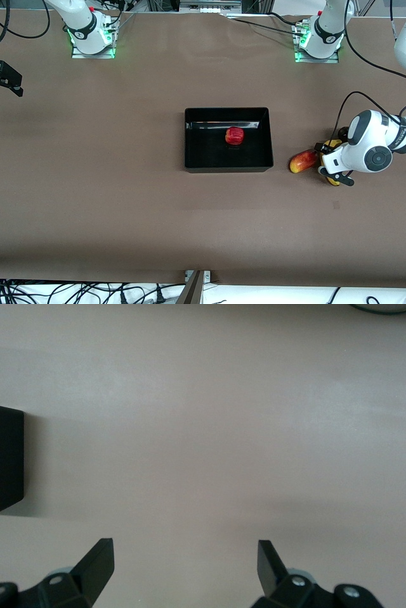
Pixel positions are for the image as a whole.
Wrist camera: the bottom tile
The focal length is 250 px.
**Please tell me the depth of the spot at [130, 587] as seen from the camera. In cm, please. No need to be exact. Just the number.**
64

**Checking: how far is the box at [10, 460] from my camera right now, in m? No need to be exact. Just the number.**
0.54

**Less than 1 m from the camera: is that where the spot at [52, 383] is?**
yes

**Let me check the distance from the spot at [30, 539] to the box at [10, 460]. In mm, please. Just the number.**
219

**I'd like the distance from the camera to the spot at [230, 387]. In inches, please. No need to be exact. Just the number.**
23

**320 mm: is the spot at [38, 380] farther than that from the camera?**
yes

